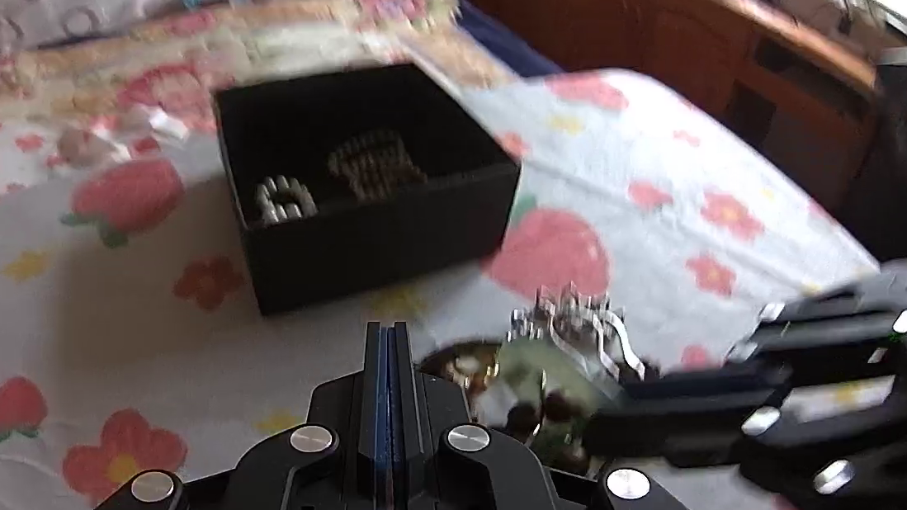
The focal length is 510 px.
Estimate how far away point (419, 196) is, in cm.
21.1
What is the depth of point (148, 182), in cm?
29.5
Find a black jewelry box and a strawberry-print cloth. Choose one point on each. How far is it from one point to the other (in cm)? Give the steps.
Black jewelry box: at (275, 129), depth ~ 29.4 cm
Strawberry-print cloth: at (120, 333), depth ~ 20.8 cm
Gap in the image plane ~ 12.0 cm
Depth gap = 29.4 - 20.8 = 8.6 cm
Distance = sqrt(gap in the image plane**2 + depth gap**2) = sqrt(12.0**2 + 8.6**2) = 14.8 cm
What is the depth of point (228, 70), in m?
1.044
